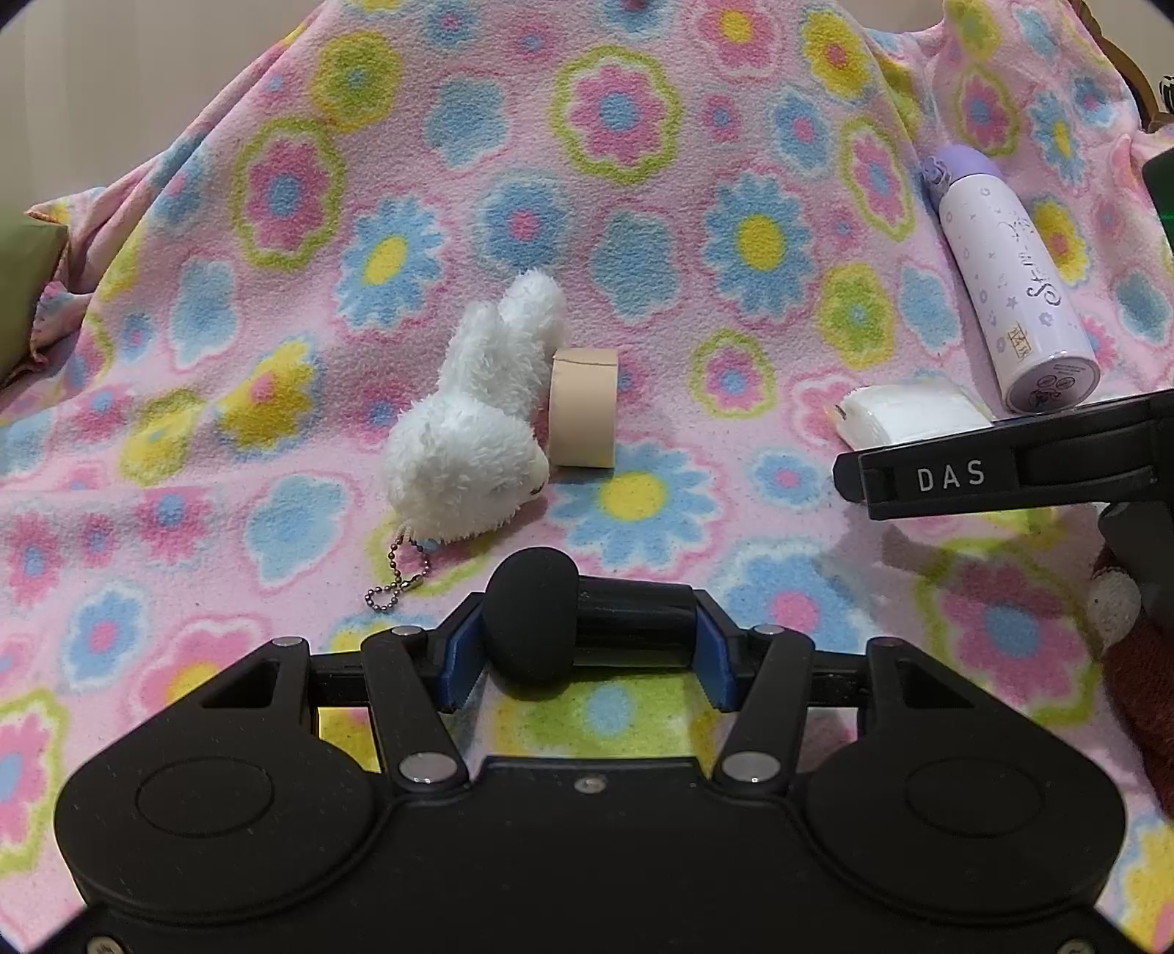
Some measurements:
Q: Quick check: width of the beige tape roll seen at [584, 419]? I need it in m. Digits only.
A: 0.025
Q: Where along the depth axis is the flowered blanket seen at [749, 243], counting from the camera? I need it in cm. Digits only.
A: 25.5
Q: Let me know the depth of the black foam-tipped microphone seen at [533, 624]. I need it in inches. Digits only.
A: 5.0
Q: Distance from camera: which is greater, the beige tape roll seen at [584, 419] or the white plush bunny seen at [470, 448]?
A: beige tape roll
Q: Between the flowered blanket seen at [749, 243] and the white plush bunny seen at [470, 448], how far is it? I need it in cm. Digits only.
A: 18.7
